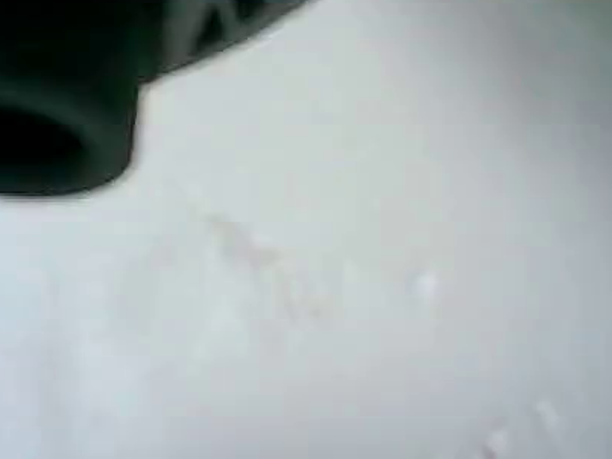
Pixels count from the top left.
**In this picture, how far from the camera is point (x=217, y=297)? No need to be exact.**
Point (x=217, y=297) sits about 22 cm away.

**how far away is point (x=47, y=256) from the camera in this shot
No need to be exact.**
Somewhere near 21 cm.

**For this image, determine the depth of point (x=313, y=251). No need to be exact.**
22 cm from the camera.

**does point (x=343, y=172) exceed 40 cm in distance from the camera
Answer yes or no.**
no

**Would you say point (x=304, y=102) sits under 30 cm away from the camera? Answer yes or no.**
yes

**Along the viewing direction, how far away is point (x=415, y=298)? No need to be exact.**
23 cm.

